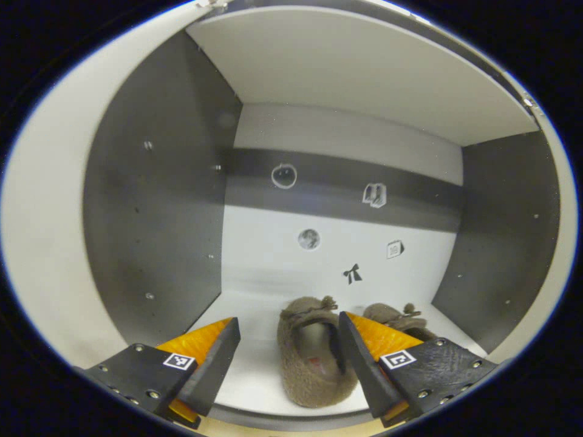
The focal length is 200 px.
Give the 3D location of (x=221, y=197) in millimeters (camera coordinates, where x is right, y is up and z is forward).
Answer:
(-117, 41, 311)

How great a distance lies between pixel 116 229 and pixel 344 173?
1.065ft

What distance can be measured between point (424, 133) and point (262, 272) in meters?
0.442

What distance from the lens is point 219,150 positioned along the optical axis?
0.860 ft

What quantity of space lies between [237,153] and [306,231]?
197mm

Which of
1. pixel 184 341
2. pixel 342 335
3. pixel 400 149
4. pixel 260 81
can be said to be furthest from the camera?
pixel 400 149

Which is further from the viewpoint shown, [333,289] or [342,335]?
[333,289]

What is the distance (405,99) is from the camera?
178 mm

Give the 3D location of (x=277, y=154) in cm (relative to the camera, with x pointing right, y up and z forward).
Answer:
(-2.4, 12.5, 31.5)

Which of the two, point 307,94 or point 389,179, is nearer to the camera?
point 307,94

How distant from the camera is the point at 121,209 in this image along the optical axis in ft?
0.357

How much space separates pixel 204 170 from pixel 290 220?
0.551ft

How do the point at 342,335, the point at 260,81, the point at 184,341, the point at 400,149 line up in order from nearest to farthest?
1. the point at 184,341
2. the point at 342,335
3. the point at 260,81
4. the point at 400,149

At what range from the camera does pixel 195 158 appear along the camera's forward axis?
0.674ft

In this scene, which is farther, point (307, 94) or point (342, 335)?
point (307, 94)

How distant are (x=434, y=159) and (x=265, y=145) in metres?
0.338

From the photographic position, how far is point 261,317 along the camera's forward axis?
31.4cm

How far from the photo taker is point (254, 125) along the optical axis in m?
0.303

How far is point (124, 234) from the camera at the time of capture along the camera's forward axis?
0.375 feet

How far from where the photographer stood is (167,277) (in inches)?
7.16

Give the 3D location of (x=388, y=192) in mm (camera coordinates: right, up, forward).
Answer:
(175, 53, 317)

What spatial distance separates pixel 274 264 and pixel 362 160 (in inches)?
10.42

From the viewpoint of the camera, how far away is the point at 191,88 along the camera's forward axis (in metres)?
0.143
